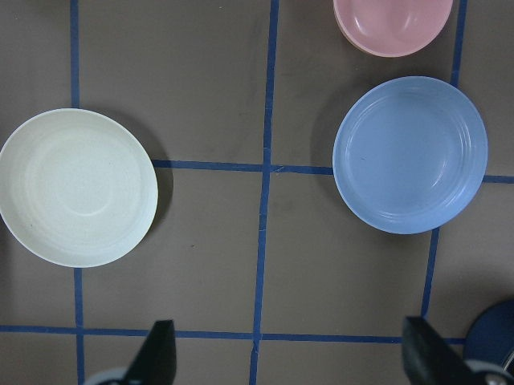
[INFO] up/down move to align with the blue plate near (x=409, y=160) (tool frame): 62 millimetres up
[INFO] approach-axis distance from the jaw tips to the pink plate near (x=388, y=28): 328 millimetres
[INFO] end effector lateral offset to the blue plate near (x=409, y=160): 187 millimetres right
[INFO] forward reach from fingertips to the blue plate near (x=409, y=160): 343 millimetres
